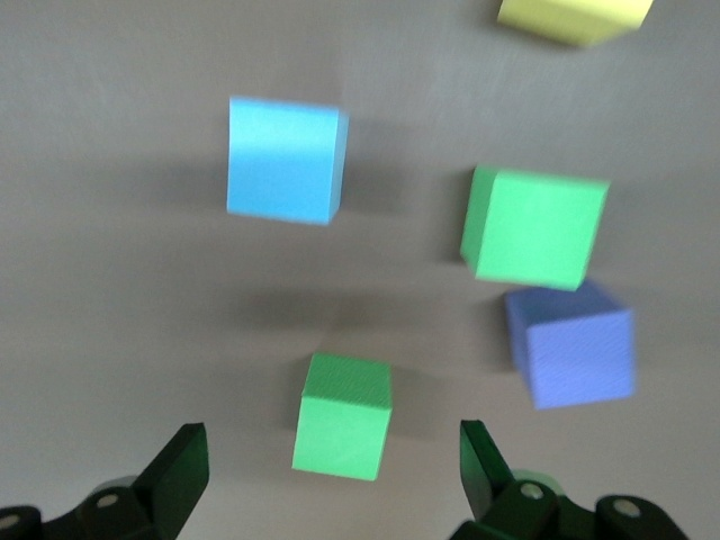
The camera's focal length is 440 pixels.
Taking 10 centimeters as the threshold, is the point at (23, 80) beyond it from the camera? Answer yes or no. yes
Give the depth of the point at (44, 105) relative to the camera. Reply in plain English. The range from the camera to the point at (44, 105) is 29.2 centimeters.
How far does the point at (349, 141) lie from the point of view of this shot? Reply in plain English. The picture puts the point at (349, 141) at a depth of 28.8 centimeters.
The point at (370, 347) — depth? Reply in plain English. In this image, the depth of the point at (370, 347) is roughly 33.5 centimeters.
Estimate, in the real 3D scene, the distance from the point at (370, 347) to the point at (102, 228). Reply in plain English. The Euclidean distance from the point at (370, 347) to the point at (102, 228) measures 21.7 centimeters.
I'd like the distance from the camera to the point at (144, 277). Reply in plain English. The point at (144, 277) sits 32.8 centimeters from the camera.
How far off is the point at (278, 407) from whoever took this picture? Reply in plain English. Looking through the camera, the point at (278, 407) is about 35.7 centimeters away.
